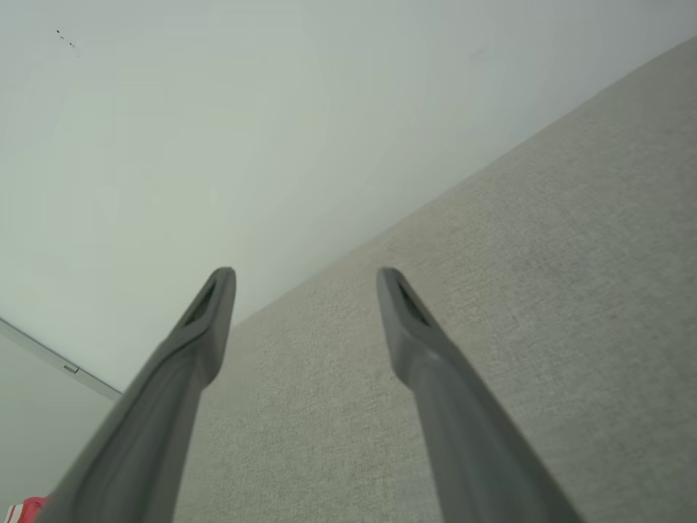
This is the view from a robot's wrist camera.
Comparing how far point <664, 187> and point <359, 129> are from the camera, the nearer is point <664, 187>.
Comparing how far point <602, 136> and point <33, 92> are from the camera, the nearer is point <602, 136>.
Comparing how far point <9, 42> and point <258, 490> are from the camera, the nearer is point <258, 490>.
